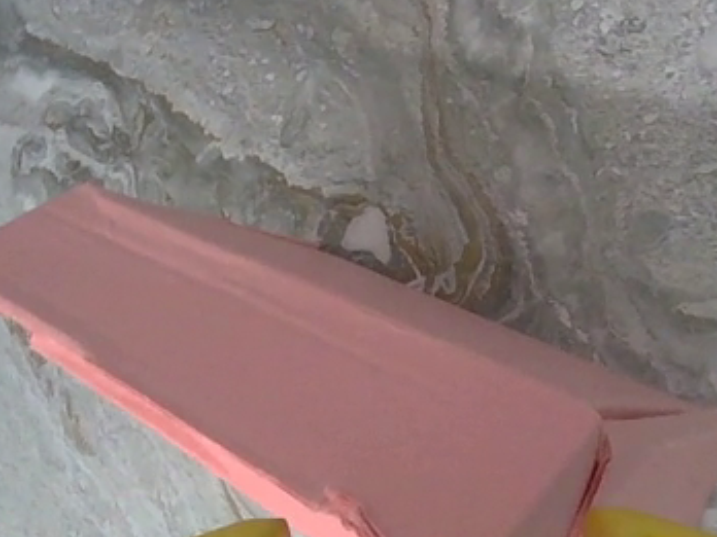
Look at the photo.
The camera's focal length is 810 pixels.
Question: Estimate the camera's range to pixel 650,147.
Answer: Approximately 22.6 cm

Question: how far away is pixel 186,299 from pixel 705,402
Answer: Approximately 13.8 cm

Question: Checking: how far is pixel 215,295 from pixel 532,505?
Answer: Approximately 8.0 cm

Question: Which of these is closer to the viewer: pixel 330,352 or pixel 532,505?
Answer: Pixel 532,505

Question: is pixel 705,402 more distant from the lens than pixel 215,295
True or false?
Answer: True

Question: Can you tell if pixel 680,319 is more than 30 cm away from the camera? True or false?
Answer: False

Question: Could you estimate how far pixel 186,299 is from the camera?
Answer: Approximately 16.5 cm

